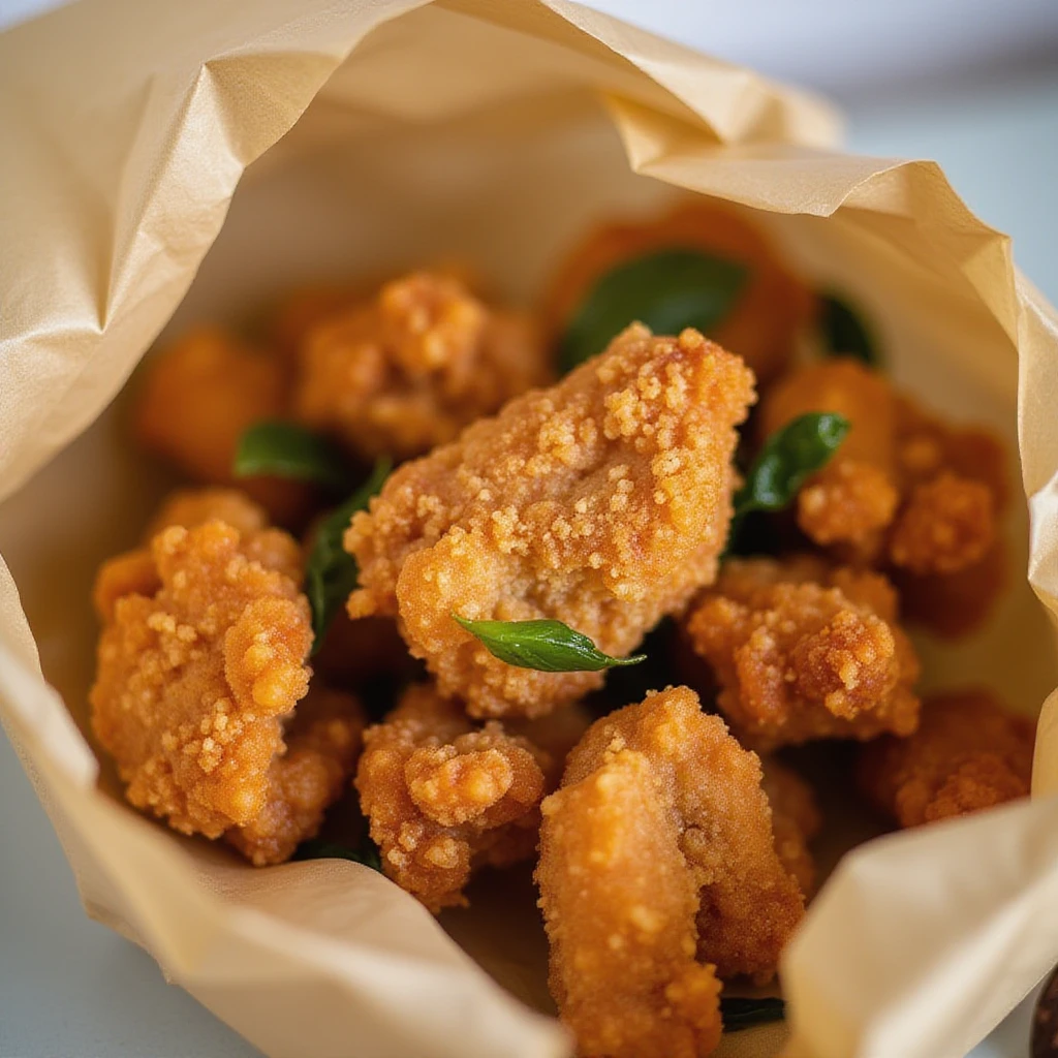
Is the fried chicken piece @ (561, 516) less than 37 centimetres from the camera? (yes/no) Yes.
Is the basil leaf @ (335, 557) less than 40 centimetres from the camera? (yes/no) Yes.
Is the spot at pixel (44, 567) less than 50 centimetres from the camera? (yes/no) Yes.
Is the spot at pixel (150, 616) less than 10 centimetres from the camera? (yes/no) No.
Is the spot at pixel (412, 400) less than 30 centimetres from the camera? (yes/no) Yes.
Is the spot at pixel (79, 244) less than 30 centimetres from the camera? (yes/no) Yes.
